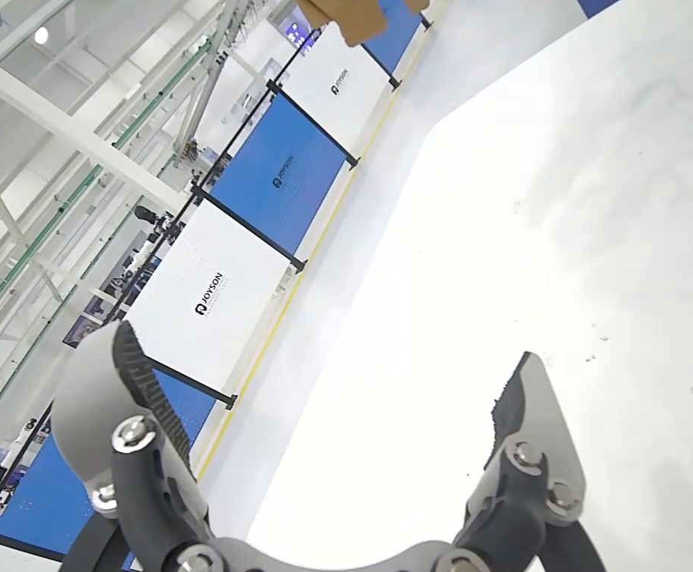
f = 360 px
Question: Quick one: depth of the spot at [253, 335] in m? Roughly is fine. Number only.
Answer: 3.1

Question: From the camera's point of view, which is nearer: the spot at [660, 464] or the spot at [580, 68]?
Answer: spot at [660, 464]

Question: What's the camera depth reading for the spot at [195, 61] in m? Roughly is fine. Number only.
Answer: 5.6

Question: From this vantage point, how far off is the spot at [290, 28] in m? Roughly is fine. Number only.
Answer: 5.8

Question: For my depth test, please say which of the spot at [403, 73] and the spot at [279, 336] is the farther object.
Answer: spot at [403, 73]

